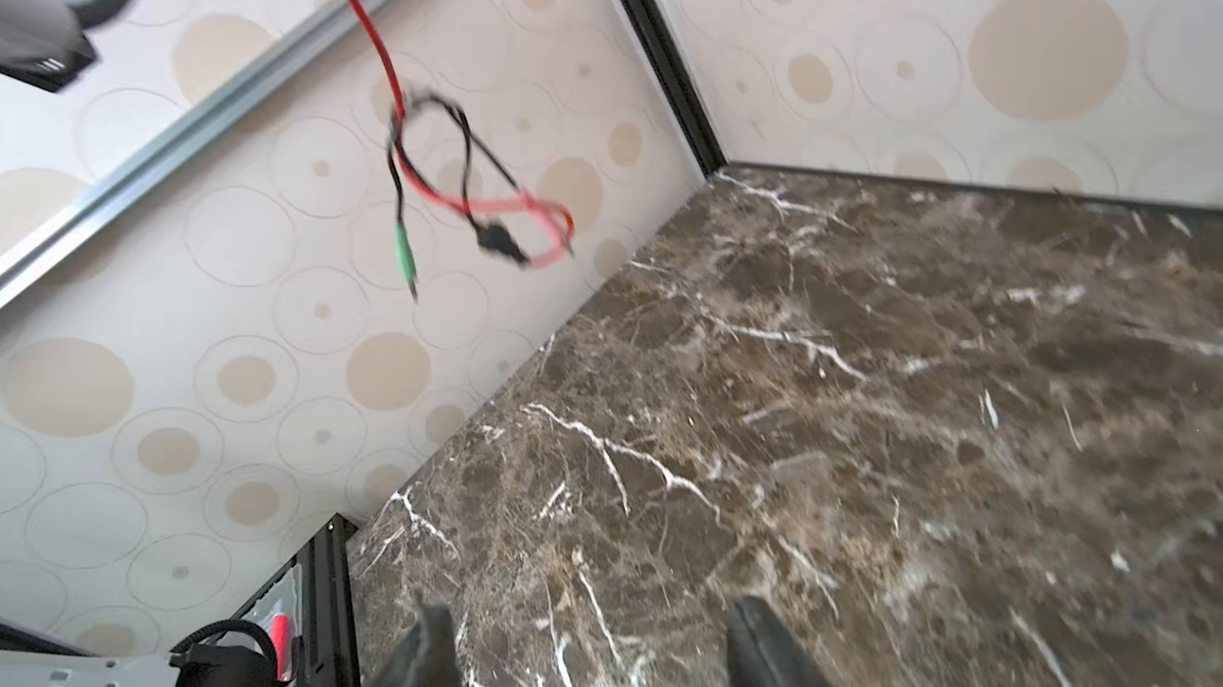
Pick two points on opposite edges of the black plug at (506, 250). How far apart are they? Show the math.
Actual size ≈ 7.5 cm
Edge pixels: (481, 225), (522, 266)
Apparent size = √((522 − 481)² + (266 − 225)²) = 58 px
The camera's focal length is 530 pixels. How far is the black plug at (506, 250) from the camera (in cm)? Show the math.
Depth = focal length × actual size / apparent size = 530 × 7.5 / 58 = 68.5 cm
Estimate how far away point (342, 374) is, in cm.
68.4
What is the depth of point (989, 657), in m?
0.278
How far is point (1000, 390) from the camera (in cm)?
36.4
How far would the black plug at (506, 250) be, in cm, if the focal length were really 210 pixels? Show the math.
Depth = focal length × actual size / apparent size = 210 × 7.5 / 58 = 27.2 cm
